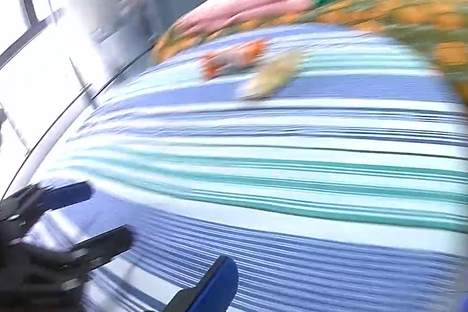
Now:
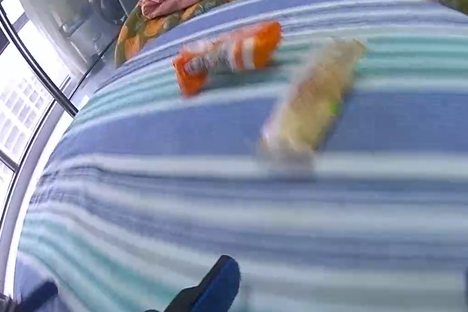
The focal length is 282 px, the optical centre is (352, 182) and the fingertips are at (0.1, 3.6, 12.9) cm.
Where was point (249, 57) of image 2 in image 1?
[243, 59]
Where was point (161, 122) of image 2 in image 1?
[185, 92]
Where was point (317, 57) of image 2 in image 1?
[278, 56]
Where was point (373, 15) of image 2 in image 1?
[321, 43]
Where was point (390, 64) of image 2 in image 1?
[322, 65]
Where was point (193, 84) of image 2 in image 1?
[208, 72]
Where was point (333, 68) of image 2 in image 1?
[285, 61]
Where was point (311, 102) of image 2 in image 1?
[267, 75]
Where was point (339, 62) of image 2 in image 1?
[289, 59]
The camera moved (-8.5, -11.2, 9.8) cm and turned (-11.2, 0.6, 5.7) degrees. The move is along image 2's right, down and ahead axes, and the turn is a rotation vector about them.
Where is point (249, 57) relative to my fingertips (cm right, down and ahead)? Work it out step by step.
Same point in image 1: (243, 59)
Lens distortion: too large to triangulate
Depth by eye ≈ 18.4 cm
Right of the camera ≈ -7.6 cm
Down from the camera ≈ -9.3 cm
Offset = (right, down, depth) - fingertips = (-7.6, -9.3, 18.4) - (0.1, 3.6, 12.9) = (-7.7, -12.9, 5.5) cm
Between the fingers? no
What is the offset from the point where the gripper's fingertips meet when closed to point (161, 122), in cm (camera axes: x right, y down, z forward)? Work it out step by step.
Same point in image 1: (185, 92)
Lens distortion: too large to triangulate
Depth by eye ≈ 20.0 cm
Right of the camera ≈ -16.5 cm
Down from the camera ≈ -5.2 cm
Offset = (right, down, depth) - fingertips = (-16.5, -5.2, 20.0) - (0.1, 3.6, 12.9) = (-16.6, -8.8, 7.1) cm
Between the fingers? no
